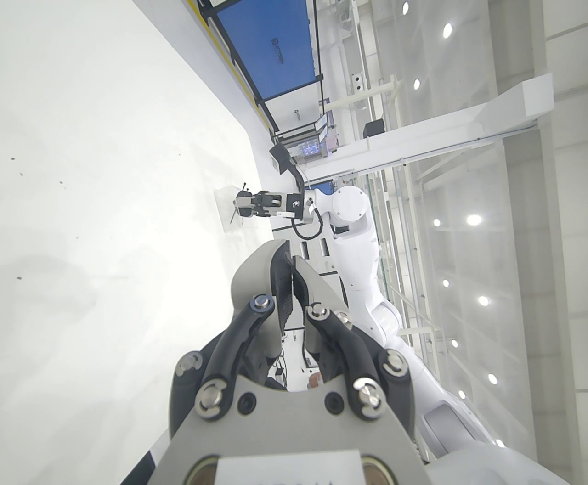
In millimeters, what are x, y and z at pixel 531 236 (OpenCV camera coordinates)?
(2855, -250, 2399)

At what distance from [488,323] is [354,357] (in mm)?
4369

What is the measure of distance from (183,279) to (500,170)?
12.579 feet

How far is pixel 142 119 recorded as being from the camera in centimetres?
28.5

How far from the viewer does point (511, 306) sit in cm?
273.0

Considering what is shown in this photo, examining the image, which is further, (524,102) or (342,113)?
(342,113)

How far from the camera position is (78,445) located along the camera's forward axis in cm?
15.7

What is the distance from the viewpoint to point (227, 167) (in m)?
0.515

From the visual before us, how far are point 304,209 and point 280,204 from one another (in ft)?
0.172

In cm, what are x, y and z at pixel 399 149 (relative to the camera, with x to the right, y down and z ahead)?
(167.9, -167.8, 320.3)

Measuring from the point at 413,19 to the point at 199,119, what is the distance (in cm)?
480.5

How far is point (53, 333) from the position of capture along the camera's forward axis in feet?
0.521

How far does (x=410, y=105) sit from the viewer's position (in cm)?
353.5

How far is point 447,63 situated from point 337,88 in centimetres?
160.5

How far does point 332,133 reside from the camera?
379.2 cm

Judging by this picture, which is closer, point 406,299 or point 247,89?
point 247,89

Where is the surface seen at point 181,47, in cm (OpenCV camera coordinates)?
(-77.3, -147.3, 142.6)

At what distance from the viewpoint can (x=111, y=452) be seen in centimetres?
17.7

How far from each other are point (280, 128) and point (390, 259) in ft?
11.568

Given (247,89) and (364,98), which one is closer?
(247,89)

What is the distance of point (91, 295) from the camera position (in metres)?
0.190

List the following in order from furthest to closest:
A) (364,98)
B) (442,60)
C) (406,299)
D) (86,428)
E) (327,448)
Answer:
1. (406,299)
2. (364,98)
3. (442,60)
4. (86,428)
5. (327,448)

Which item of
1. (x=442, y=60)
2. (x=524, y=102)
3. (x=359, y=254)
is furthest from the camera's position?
(x=442, y=60)
